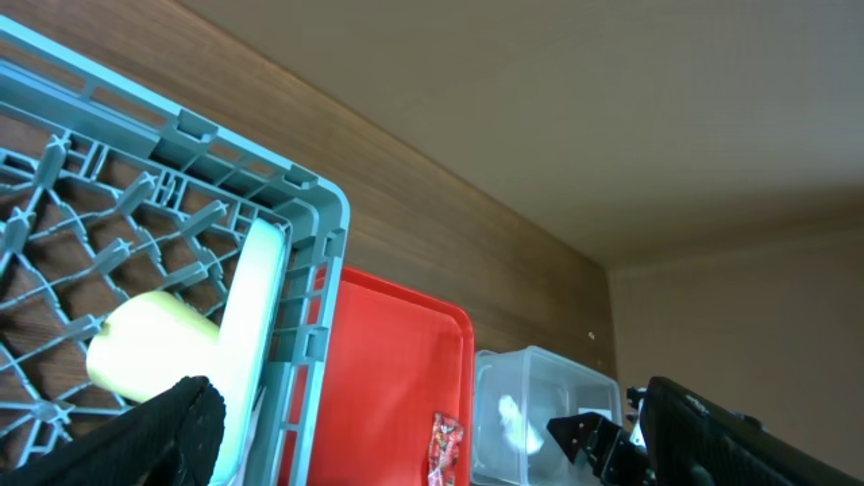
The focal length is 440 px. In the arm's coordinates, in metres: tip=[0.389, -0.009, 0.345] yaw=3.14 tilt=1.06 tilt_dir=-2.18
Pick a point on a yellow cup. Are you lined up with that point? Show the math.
Yellow cup: at (154, 344)
Going straight down, the gripper lands at: (100, 395)
Offset right in the image ≈ 0.011 m
Offset up in the image ≈ 0.033 m
Image right, in the arm's axes = (cos(yaw), sin(yaw)) = (cos(3.14), sin(3.14)) = (-1.000, 0.002)
Image up, in the arm's axes = (-sin(yaw), cos(yaw)) = (-0.002, -1.000)
Move = offset right × image right + offset up × image up = 0.011 × (-1.000, 0.002) + 0.033 × (-0.002, -1.000) = (-0.011, -0.033) m
Target = tip + move = (0.389, -0.009) + (-0.011, -0.033) = (0.378, -0.042) m
Distance to move = √((-0.011)² + (-0.033)²) = 0.035 m
Lined up (within 0.02 m)? 0.035 ≥ 0.02, so no
